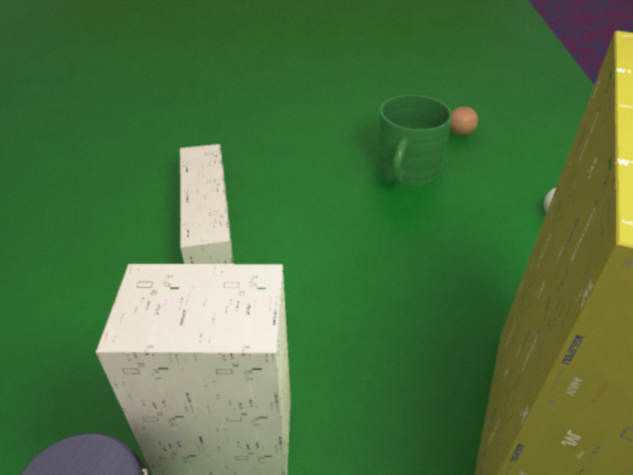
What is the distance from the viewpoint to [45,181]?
686 mm

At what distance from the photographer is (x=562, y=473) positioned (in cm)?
27.4

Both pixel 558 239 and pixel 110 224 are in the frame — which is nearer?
pixel 558 239

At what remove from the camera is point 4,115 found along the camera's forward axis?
31.90 inches

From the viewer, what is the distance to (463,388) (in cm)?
46.5

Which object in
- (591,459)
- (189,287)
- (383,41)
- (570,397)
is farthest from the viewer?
(383,41)

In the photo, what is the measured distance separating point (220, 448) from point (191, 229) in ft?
0.84

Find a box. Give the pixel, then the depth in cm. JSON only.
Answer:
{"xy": [202, 366], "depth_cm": 30.4}

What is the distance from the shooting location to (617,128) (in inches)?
9.19

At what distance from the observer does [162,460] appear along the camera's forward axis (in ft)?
1.26

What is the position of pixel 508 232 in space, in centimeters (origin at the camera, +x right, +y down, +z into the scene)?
(22.1, -0.6, 61.5)

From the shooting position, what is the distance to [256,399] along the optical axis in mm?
328

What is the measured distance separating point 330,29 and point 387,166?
50.4 cm

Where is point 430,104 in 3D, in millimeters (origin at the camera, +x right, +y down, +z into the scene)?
(146, -171, 687)

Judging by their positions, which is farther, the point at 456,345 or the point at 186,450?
the point at 456,345

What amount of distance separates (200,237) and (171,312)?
9.64 inches

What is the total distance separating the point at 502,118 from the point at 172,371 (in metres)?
0.67

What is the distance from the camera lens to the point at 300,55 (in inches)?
38.10
